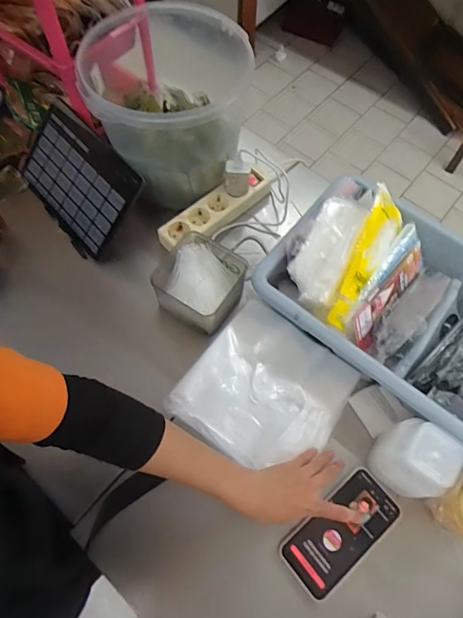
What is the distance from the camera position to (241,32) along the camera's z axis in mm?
602

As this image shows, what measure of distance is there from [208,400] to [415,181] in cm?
168.4

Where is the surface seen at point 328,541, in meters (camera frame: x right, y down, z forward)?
(0.126, 0.303, 0.542)

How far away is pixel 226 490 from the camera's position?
1.551 ft

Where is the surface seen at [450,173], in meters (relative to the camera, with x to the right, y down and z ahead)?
(1.011, -0.627, 1.894)

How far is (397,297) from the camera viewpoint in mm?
633

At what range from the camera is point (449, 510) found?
510mm

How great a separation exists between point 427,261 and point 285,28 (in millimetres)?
2235

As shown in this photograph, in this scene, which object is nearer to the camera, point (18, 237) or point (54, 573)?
point (54, 573)

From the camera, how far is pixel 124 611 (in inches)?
47.62

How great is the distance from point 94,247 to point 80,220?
6.0 cm

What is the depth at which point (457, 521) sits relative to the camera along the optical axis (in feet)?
1.649

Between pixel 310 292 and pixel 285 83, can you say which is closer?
pixel 310 292

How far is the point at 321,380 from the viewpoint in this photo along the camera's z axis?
613 millimetres

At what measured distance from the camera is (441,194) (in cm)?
183.9

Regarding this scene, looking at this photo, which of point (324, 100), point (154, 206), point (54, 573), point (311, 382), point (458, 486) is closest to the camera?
point (54, 573)

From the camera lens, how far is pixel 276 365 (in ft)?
2.054

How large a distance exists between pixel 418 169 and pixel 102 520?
1932 millimetres

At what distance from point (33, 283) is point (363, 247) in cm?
53.0

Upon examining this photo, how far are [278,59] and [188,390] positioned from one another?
2.095 m

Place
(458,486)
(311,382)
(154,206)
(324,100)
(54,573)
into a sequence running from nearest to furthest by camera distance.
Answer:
(54,573)
(458,486)
(311,382)
(154,206)
(324,100)

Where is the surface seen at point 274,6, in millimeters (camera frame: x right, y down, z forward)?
(224, -1566, 2127)
